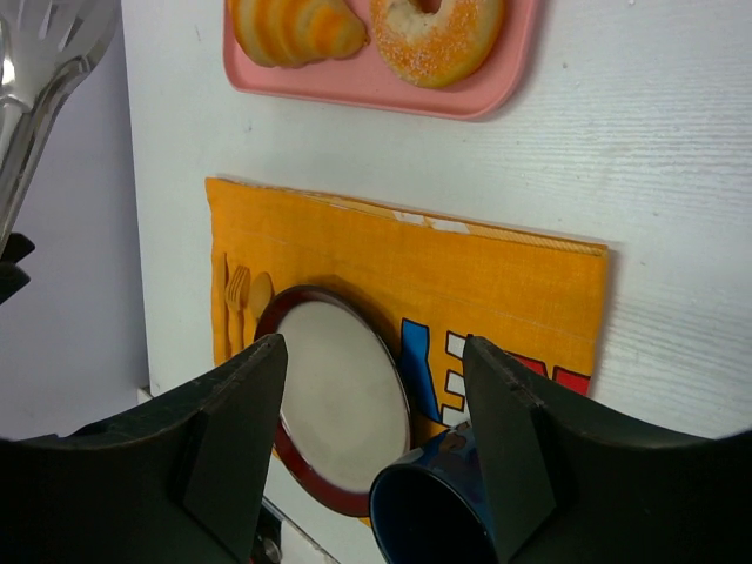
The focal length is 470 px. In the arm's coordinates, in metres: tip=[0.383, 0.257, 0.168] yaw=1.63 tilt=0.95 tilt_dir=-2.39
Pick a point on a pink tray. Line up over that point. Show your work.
Pink tray: pixel (358, 81)
Going straight down, the gripper lands at: (555, 280)
Offset right in the picture ~ -0.155 m
Offset up in the picture ~ 0.130 m
Picture right, in the arm's axes = (cos(yaw), sin(yaw)) = (cos(1.63), sin(1.63)) = (-0.059, 0.998)
Picture up, in the arm's axes = (-sin(yaw), cos(yaw)) = (-0.998, -0.059)
Move = offset right * picture right + offset up * picture up = -0.155 * (-0.059, 0.998) + 0.130 * (-0.998, -0.059) = (-0.121, -0.162) m
Goal = tip + move = (0.383, 0.257) + (-0.121, -0.162) = (0.262, 0.095) m
Length of the move = sqrt((-0.121)**2 + (-0.162)**2) = 0.202 m
Lined up before moving (within 0.02 m)? 0.202 >= 0.02, so no
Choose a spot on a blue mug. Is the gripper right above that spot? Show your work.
Blue mug: pixel (429, 508)
Going straight down, the gripper lands at: (555, 280)
Offset right in the picture ~ -0.058 m
Offset up in the picture ~ -0.153 m
Picture right, in the arm's axes = (cos(yaw), sin(yaw)) = (cos(1.63), sin(1.63)) = (-0.059, 0.998)
Picture up, in the arm's axes = (-sin(yaw), cos(yaw)) = (-0.998, -0.059)
Move = offset right * picture right + offset up * picture up = -0.058 * (-0.059, 0.998) + (-0.153) * (-0.998, -0.059) = (0.156, -0.049) m
Goal = tip + move = (0.383, 0.257) + (0.156, -0.049) = (0.539, 0.208) m
Length of the move = sqrt(0.156**2 + (-0.049)**2) = 0.164 m
Lined up (within 0.02 m)? 0.164 >= 0.02, so no
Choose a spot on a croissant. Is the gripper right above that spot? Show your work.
Croissant: pixel (277, 32)
Going straight down, the gripper lands at: (555, 280)
Offset right in the picture ~ -0.200 m
Offset up in the picture ~ 0.166 m
Picture right, in the arm's axes = (cos(yaw), sin(yaw)) = (cos(1.63), sin(1.63)) = (-0.059, 0.998)
Picture up, in the arm's axes = (-sin(yaw), cos(yaw)) = (-0.998, -0.059)
Move = offset right * picture right + offset up * picture up = -0.200 * (-0.059, 0.998) + 0.166 * (-0.998, -0.059) = (-0.154, -0.209) m
Goal = tip + move = (0.383, 0.257) + (-0.154, -0.209) = (0.229, 0.048) m
Length of the move = sqrt((-0.154)**2 + (-0.209)**2) = 0.260 m
Lined up (within 0.02 m)? 0.260 >= 0.02, so no
